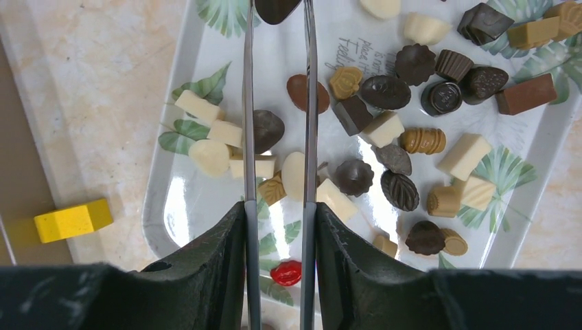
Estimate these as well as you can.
Which side of the image would the leaf-print tray seen at (191, 199) move toward on its way to the brown box seen at (27, 202), the left or the right?
Answer:
left
Going by the photo, to move the brown box seen at (27, 202) to where the dark chocolate seen at (350, 110) is, would you go right or left?
Answer:
right
Which direction on screen, down or up, brings the leaf-print tray seen at (191, 199) to the dark chocolate seen at (350, 110)?
Answer:
up
Would you say the dark chocolate seen at (350, 110) is narrower than 1 cm? True or false?
Answer:
false
